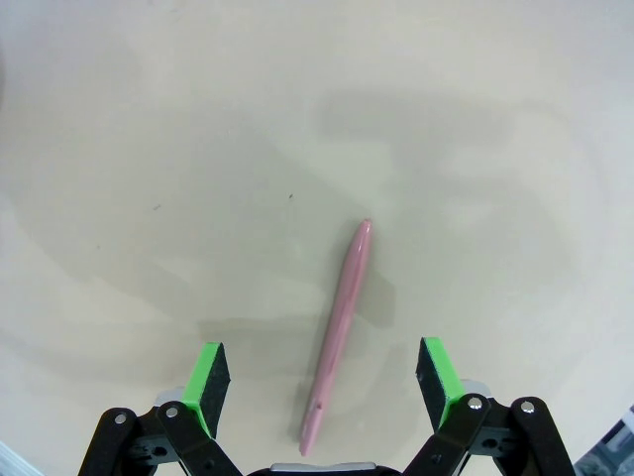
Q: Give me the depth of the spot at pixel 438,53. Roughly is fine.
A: 0.13 metres from the camera.
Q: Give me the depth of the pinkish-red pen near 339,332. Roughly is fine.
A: 0.16 metres from the camera.
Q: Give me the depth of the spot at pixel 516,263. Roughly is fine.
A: 0.15 metres from the camera.
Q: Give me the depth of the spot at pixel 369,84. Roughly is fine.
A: 0.13 metres from the camera.
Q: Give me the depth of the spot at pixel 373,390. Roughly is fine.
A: 0.18 metres from the camera.
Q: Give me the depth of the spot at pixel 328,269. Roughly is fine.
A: 0.16 metres from the camera.
